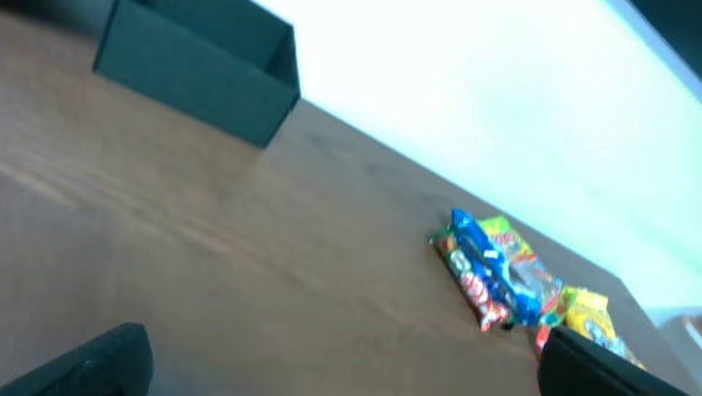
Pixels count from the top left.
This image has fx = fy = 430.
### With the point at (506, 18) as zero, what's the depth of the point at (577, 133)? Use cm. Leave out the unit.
15.3

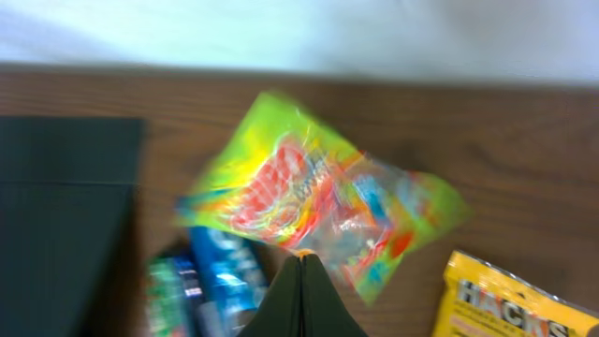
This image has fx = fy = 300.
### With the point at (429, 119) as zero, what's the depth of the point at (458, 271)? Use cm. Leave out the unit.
-4.4

